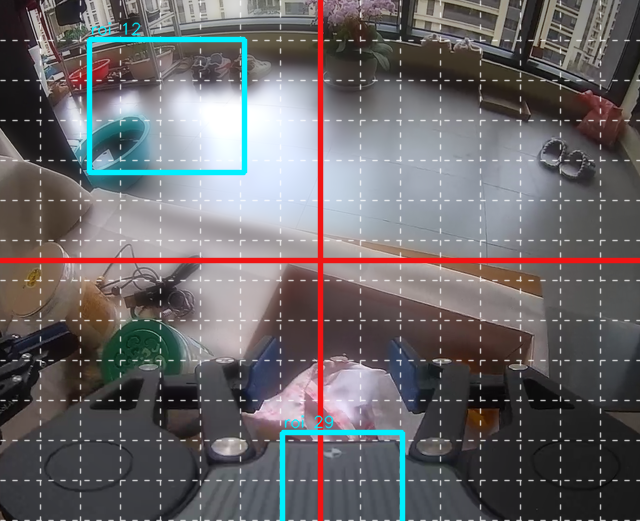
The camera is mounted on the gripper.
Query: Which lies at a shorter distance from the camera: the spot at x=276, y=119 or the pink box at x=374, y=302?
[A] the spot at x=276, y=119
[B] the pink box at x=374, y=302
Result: B
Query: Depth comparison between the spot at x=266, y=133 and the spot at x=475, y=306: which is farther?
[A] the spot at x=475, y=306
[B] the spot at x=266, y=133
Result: B
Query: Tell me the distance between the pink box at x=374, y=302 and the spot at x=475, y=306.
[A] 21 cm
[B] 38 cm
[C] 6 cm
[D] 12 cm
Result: D
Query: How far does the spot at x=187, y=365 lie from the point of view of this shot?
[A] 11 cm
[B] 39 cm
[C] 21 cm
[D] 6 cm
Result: C
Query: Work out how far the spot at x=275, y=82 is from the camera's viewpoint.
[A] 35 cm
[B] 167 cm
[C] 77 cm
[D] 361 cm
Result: B
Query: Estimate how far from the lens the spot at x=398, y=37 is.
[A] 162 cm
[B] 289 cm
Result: A
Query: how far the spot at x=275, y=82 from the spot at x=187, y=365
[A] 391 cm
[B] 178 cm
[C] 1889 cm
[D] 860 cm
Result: B
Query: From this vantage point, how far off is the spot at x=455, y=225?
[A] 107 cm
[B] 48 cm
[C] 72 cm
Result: A
